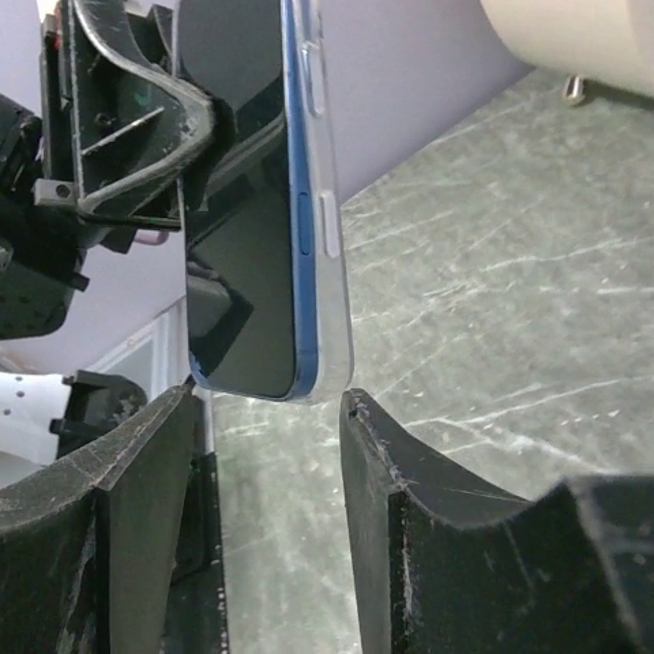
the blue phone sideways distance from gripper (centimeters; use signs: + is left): +0.6
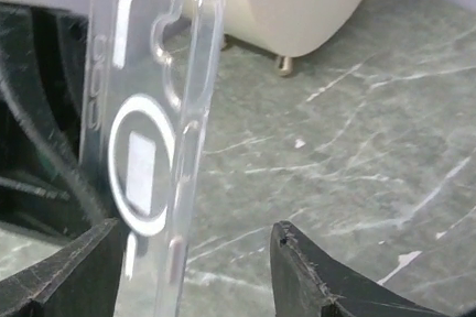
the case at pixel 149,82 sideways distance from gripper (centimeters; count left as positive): +1.9
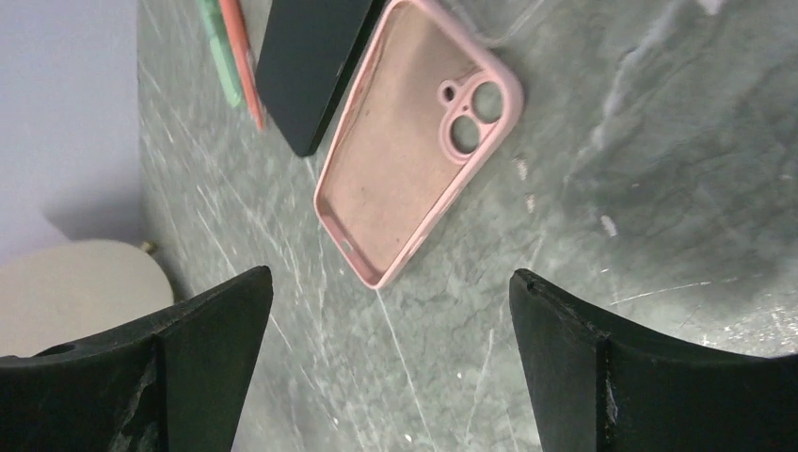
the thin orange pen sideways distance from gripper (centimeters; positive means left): +11.1
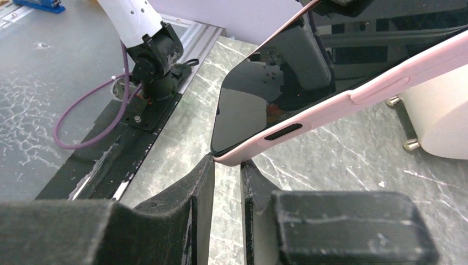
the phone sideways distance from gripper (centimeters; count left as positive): -4.5
